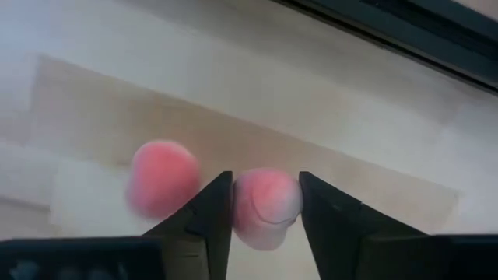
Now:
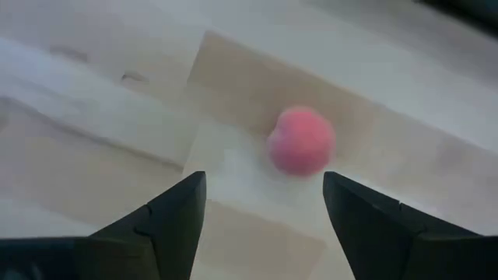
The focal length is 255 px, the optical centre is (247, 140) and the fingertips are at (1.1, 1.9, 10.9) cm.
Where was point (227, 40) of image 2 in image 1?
[72, 68]
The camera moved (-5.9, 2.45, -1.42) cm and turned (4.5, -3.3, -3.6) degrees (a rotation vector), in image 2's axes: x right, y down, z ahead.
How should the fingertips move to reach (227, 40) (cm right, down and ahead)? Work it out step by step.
Same point in image 1: (72, 68)
Lens distortion: small
Corrected for the turn = (72, 68) rotated by (-4.5, 3.3, 3.6) degrees = (100, 82)
Shift in x = 100 − 227 = -127 px
Pixels from centre = 100 − 247 = -147 px
Depth = (focal length × move right − pixels from centre × move ahead) ÷ shift = (255 × (-5.9) − (-147) × (-1.42)) ÷ (-127) = (-1504.5 − 208.74) ÷ (-127) = -1713.24 ÷ (-127) = 13.5 cm
Right of the camera = (x − centre x) × depth ÷ focal length = (227 − 247) × 13.5 ÷ 255 = -1.1 cm
Down from the camera = (y − centre y) × depth ÷ focal length = (40 − 140) × 13.5 ÷ 255 = -5.3 cm
Offset = (right, down, depth) − fingertips = (-1.1, -5.3, 13.5) − (1.1, 1.9, 10.9) = (-2.2, -7.2, 2.6) cm
Between the fingers? no
